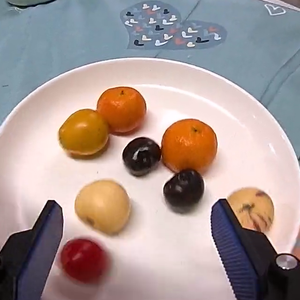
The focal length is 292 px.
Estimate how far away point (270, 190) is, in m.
0.220
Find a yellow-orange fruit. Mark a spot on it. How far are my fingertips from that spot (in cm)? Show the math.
Where the fingertips would meet: pixel (141, 211), depth ≈ 12.9 cm
Yellow-orange fruit: pixel (84, 132), depth ≈ 23.1 cm
Forward = object depth - fingertip depth = 23.1 - 12.9 = 10.2 cm
Right of the fingertips ≈ -4.5 cm
Down from the fingertips ≈ -3.5 cm
Straight-line distance = √(forward² + right² + down²) = √(10.2² + (-4.5)² + (-3.5)²) = 11.7 cm
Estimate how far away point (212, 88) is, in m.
0.287
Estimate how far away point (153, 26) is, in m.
0.424
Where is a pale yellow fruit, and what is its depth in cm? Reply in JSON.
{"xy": [103, 205], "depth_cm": 18.9}
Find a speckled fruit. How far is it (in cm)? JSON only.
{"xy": [252, 206], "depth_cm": 18.8}
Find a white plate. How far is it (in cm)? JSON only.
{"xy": [247, 116], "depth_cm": 26.5}
